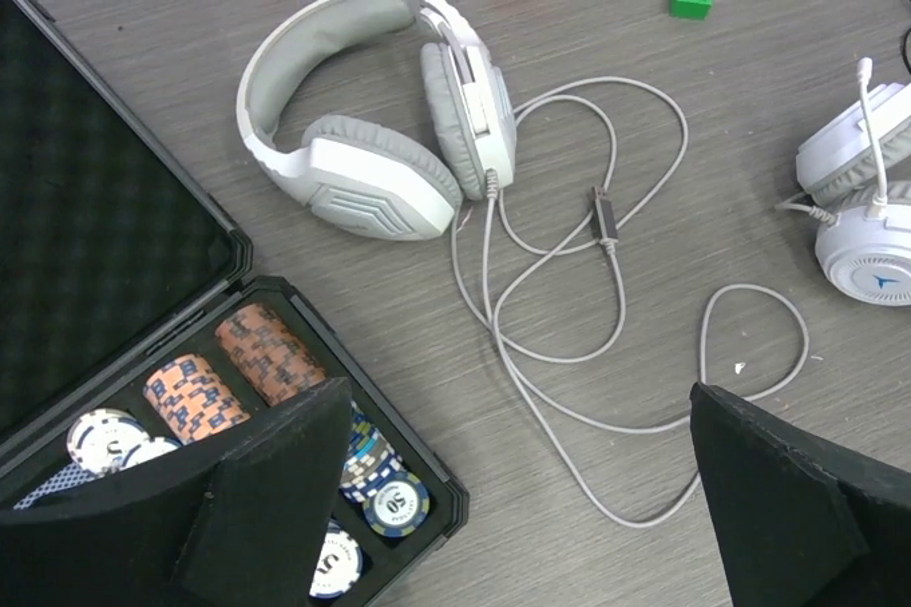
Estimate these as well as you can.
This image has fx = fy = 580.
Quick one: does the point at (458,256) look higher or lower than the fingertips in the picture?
In the picture, the point at (458,256) appears higher than the fingertips.

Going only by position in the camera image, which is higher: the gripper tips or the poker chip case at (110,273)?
The poker chip case at (110,273) is higher in the camera image.

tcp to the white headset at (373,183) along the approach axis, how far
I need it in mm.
The white headset at (373,183): 209 millimeters.

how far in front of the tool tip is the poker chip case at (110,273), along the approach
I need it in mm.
Roughly 168 millimeters ahead of the tips.

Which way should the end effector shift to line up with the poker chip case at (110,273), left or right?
Left!

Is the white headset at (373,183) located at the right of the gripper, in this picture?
no

